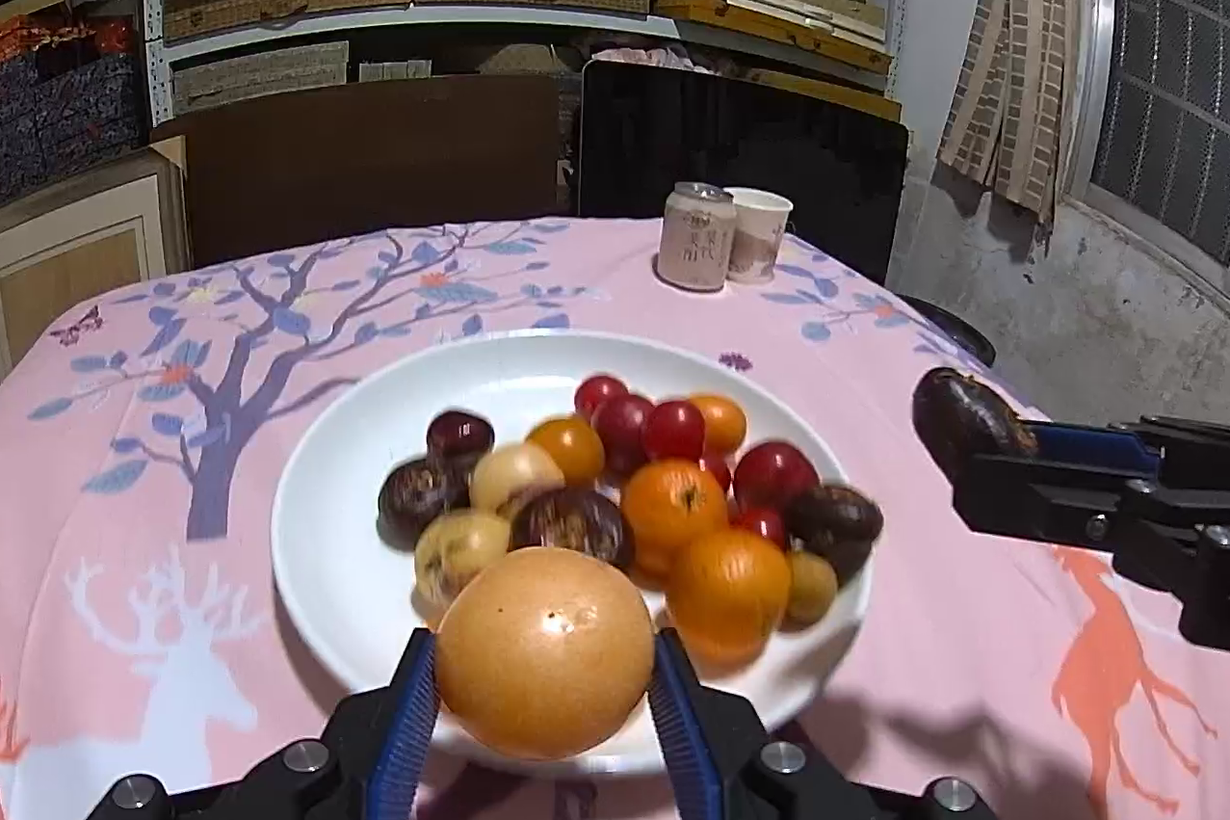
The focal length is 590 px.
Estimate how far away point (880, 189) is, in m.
1.328
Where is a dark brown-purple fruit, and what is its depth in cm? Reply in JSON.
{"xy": [960, 424], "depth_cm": 11.7}
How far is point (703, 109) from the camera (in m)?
1.099
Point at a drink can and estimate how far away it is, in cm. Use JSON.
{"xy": [696, 234], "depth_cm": 46.3}
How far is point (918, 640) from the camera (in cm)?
23.0
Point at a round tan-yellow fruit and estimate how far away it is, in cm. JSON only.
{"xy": [546, 648], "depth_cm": 10.1}
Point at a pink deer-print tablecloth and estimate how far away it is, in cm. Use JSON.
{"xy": [70, 538], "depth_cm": 23.5}
